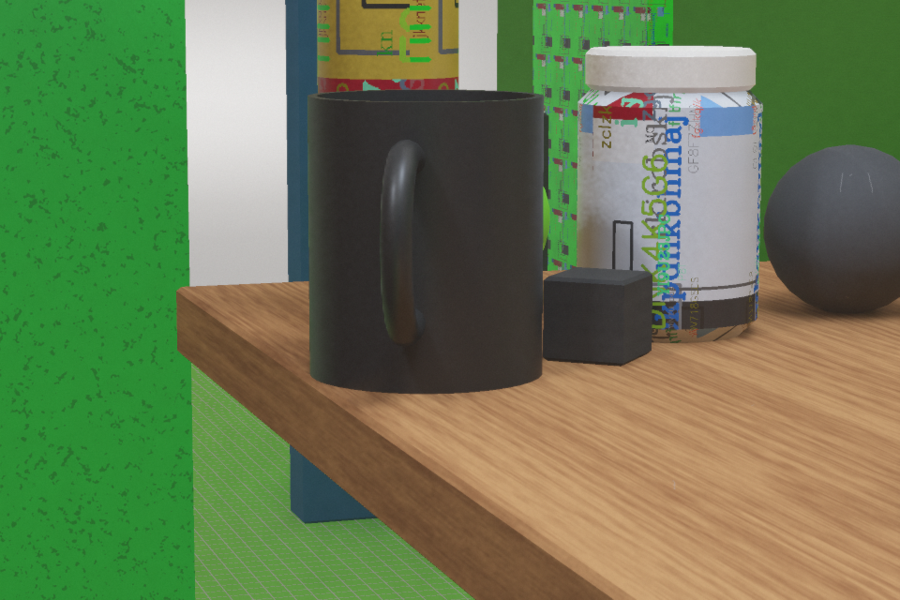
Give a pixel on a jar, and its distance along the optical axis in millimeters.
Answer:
(674,182), 794 millimeters

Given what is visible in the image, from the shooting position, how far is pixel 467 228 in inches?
27.75

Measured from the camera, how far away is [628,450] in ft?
2.057

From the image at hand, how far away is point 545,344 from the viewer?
2.525 ft

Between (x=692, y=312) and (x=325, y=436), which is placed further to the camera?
(x=692, y=312)

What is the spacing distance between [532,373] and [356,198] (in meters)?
0.084

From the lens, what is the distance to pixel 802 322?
85.5cm

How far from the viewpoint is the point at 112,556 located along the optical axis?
2.347 m

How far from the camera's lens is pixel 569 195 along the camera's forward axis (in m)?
3.456

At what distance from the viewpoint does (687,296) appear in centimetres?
80.0

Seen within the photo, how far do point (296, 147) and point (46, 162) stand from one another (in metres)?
0.982

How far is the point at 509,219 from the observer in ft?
2.339

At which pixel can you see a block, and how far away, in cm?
(597, 316), 76.0 cm

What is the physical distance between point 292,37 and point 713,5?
193.0cm

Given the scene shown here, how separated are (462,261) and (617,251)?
114 millimetres

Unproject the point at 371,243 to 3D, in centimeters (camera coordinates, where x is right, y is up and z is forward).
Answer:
(-2.5, 1.8, 70.7)

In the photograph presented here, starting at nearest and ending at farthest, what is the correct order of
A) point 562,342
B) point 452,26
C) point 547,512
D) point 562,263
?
point 547,512, point 562,342, point 452,26, point 562,263

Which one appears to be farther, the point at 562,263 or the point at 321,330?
the point at 562,263

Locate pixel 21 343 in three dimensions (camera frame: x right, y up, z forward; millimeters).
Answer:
(-443, -45, 2285)
